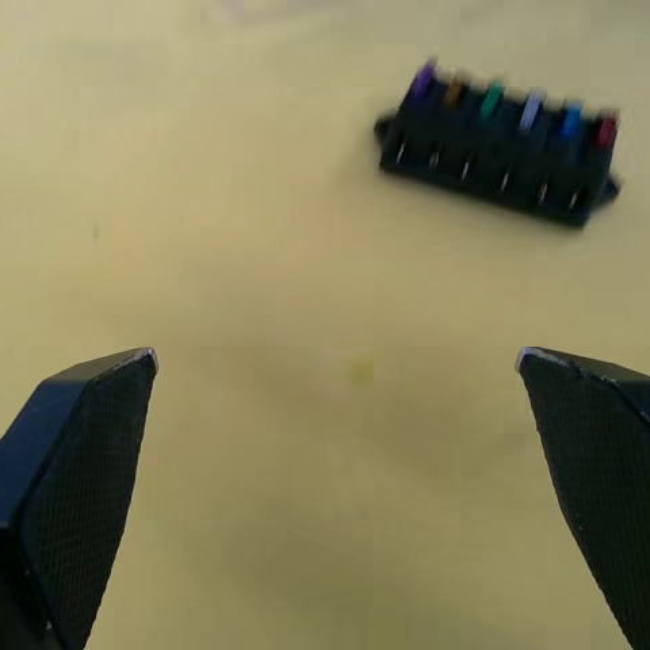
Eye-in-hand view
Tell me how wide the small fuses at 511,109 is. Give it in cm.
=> 4.4 centimeters wide.
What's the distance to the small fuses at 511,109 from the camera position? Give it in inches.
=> 8.8 inches from the camera.
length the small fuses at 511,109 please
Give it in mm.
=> I'd guess 96 millimeters.
